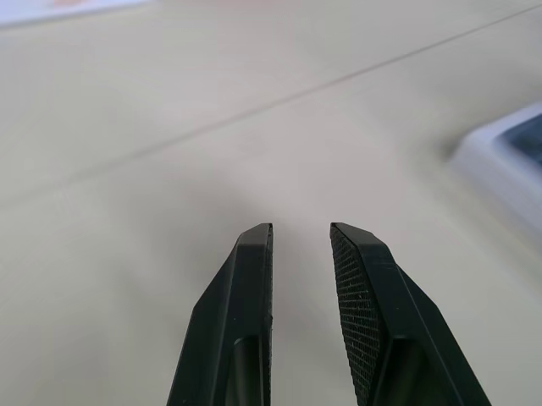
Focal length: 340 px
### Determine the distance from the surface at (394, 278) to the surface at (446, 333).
Around 13 mm, point to point.

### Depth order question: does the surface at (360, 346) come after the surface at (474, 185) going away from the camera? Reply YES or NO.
NO.

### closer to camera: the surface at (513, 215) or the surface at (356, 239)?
The surface at (356, 239), I think.

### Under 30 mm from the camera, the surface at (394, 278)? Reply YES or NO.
NO.

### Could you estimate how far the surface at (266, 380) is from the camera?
Around 61 mm.

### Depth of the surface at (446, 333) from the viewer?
Its depth is about 60 mm.

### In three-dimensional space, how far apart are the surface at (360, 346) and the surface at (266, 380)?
Approximately 22 mm.

